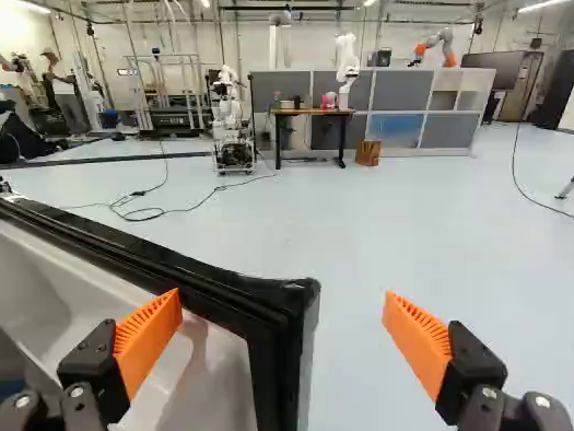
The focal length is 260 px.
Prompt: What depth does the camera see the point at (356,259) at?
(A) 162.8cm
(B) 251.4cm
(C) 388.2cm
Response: (A)

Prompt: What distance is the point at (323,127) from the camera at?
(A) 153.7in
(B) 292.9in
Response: (A)

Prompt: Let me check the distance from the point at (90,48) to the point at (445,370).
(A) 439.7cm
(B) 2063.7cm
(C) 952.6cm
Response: (C)

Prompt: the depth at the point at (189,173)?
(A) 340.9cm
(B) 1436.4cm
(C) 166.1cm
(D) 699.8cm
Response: (A)

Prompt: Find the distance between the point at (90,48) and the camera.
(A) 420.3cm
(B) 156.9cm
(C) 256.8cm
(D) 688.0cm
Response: (D)

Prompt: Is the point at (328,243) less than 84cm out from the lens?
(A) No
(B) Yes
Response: (A)

